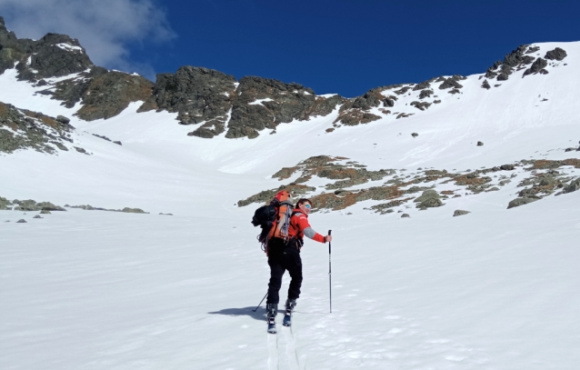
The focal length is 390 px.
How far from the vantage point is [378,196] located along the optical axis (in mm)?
31188

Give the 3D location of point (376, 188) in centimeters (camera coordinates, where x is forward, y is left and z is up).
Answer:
(3497, -777, -33)

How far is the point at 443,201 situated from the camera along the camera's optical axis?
24.4m

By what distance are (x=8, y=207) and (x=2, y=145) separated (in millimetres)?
20397

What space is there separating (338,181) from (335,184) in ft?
4.78

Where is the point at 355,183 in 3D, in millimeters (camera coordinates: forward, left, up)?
(42188, -7018, 196)

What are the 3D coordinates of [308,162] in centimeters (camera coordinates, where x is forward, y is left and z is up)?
(6225, -297, 362)

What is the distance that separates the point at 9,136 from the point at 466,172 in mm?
48467

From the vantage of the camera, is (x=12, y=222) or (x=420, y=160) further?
(x=420, y=160)

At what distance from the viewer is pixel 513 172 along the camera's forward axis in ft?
108

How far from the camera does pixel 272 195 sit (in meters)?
38.8

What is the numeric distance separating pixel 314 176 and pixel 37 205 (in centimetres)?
3121

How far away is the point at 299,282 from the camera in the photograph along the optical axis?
612 cm

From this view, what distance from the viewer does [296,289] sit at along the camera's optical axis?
19.9ft

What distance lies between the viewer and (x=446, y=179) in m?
33.9

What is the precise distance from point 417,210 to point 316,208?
36.9 ft

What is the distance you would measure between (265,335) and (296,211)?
1834 millimetres

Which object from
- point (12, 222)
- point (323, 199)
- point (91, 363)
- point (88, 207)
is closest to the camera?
point (91, 363)

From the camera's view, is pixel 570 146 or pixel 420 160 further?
pixel 420 160

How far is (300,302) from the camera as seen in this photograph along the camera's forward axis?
23.7ft

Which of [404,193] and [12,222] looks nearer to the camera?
[12,222]

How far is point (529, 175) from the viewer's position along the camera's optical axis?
28422 millimetres

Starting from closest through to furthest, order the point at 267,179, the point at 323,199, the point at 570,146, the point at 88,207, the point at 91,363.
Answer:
1. the point at 91,363
2. the point at 88,207
3. the point at 323,199
4. the point at 570,146
5. the point at 267,179
